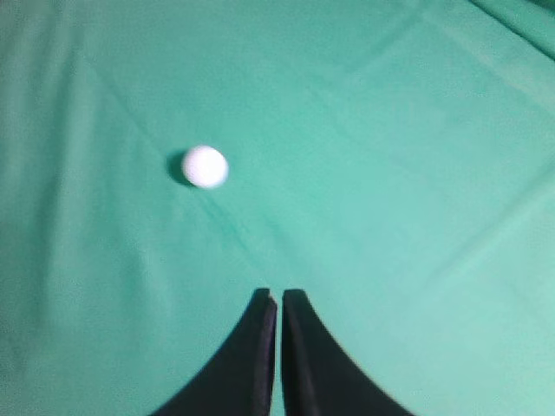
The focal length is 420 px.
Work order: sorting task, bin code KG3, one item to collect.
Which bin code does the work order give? KG3
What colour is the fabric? Green, slightly bluish.
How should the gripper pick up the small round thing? Gently, from both sides, so it doesn't roll away.
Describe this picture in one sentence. A small, pale round object rests on a creased green cloth, with the dark tips of a gripper at the bottom edge.
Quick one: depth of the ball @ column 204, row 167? 44.8 centimetres
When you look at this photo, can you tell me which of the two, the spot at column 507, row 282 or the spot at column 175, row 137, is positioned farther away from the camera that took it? the spot at column 175, row 137
